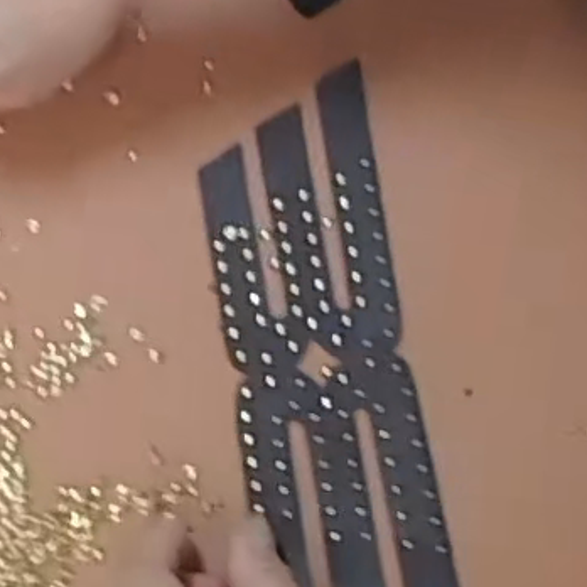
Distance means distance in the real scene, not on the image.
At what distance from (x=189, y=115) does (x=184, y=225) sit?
0.05 metres

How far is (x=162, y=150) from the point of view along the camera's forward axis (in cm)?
39.9

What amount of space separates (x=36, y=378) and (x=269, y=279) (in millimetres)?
97

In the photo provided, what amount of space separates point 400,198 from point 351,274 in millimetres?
37

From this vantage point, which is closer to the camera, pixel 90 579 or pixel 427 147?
pixel 90 579

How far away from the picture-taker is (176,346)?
1.234ft

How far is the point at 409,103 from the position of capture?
404mm

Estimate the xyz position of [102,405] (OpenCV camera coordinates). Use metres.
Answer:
(-0.072, 0.042, 0.368)

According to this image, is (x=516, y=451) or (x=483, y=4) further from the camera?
(x=483, y=4)

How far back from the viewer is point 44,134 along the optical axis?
0.40 meters

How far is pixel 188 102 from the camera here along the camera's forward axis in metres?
0.41

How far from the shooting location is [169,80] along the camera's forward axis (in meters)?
0.41

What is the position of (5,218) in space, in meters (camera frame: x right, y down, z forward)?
(-0.113, -0.030, 0.387)

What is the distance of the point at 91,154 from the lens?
0.40 m

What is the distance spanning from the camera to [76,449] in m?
0.36

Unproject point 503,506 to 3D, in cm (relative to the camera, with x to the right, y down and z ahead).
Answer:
(7.7, 7.8, 36.0)

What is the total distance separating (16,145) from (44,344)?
0.08 metres

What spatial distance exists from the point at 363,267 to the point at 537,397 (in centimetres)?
8.2

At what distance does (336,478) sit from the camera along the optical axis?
0.36 meters

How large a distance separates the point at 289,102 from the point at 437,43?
65 millimetres
